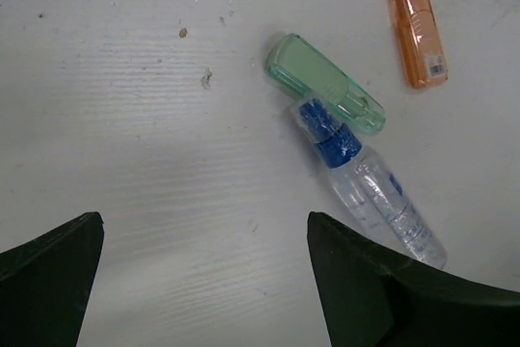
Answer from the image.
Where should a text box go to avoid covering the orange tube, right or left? left
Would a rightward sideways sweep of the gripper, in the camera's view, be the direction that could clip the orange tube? yes
